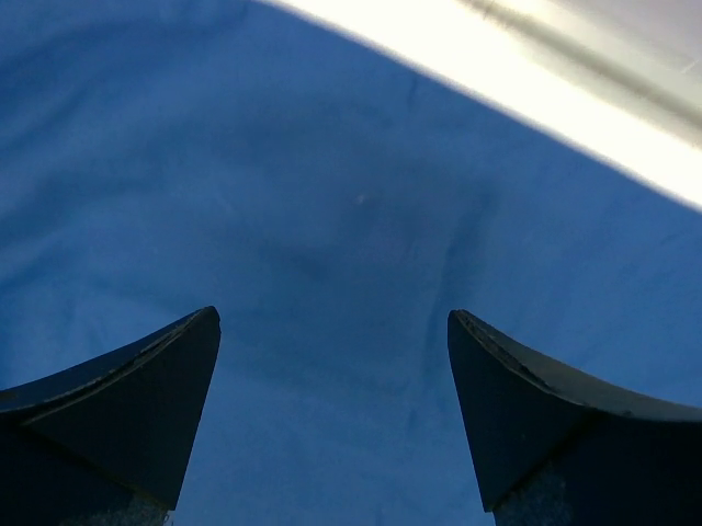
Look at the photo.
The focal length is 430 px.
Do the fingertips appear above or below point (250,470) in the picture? above
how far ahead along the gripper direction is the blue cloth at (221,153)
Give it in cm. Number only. 11.6
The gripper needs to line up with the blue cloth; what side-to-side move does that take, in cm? left 6.8
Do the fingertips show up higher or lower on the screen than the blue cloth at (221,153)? lower
